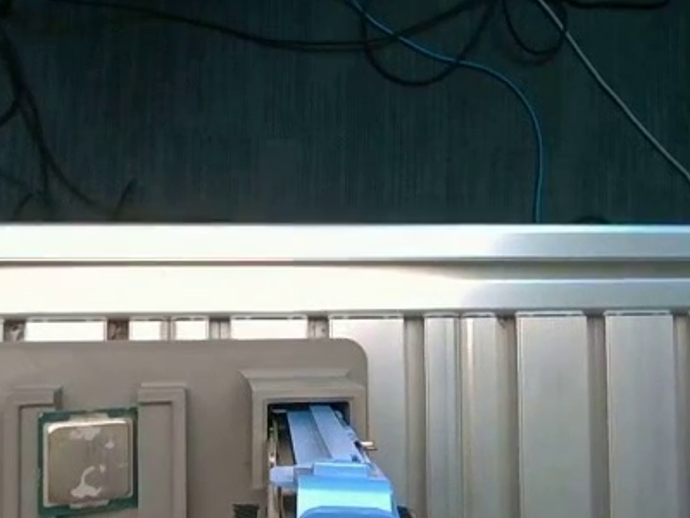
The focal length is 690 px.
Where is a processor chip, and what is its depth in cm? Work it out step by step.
Location: (88, 458)
Opposite edges: (87, 411), (87, 511)
Apparent size = 511 - 411 = 100 px
True size ≈ 3.7 cm
Depth = focal length × true size / apparent size = 690 × 3.7 / 100 = 25.5 cm
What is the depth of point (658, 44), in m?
1.20
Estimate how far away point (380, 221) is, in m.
1.14
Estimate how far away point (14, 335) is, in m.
0.27
